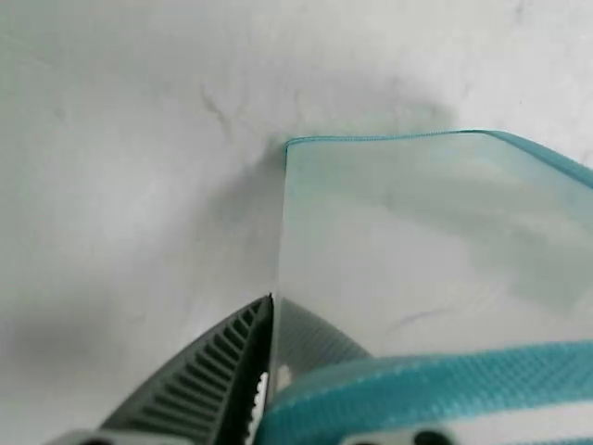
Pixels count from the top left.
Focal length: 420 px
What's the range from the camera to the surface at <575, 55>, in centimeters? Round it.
26 cm
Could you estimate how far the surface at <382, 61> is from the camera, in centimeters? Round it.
26 cm
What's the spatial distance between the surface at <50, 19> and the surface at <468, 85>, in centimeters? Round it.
26 cm
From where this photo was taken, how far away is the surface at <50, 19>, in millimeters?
249 mm
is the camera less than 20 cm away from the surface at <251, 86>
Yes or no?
No
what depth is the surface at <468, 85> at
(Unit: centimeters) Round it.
26 cm
